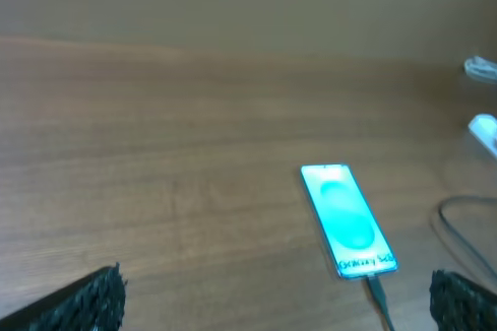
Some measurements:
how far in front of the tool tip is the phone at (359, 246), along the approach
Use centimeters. 20.3
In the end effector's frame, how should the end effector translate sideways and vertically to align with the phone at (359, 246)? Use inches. right 3.1, then down 6.0
